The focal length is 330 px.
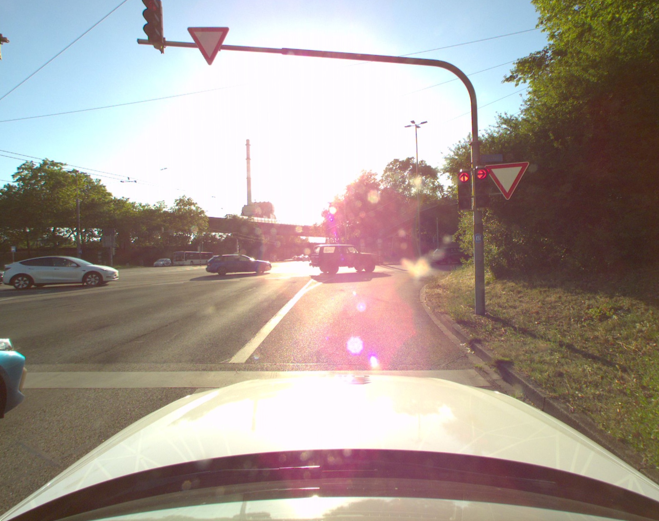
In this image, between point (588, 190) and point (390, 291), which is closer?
point (588, 190)

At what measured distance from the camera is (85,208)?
6042 centimetres

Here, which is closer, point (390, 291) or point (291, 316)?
point (291, 316)

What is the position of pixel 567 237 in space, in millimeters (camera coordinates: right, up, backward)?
(5776, 548, -7769)

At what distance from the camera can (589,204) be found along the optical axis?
7590mm

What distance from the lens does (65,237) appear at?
56.5 m

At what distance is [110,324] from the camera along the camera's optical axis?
7420 mm

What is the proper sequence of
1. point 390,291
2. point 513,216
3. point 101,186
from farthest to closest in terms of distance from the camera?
1. point 101,186
2. point 390,291
3. point 513,216

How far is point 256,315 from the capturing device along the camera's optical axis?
808 cm

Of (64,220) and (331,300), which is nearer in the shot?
(331,300)

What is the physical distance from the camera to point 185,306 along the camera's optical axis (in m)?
9.72

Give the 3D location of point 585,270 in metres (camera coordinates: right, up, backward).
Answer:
(5.92, -0.22, -7.41)

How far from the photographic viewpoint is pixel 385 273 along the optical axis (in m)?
21.0

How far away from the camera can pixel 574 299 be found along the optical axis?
6333 mm

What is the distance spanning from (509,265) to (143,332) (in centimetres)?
1086

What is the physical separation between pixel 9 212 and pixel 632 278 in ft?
248

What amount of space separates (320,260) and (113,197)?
199 feet

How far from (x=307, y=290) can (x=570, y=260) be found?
848cm

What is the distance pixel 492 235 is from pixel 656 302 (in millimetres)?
5302

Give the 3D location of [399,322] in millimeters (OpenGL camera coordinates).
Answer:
(1501, -1295, -7008)

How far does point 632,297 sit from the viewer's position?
5420 millimetres

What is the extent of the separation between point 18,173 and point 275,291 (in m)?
67.7

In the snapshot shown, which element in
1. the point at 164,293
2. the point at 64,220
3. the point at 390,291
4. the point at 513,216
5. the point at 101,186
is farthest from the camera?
the point at 101,186
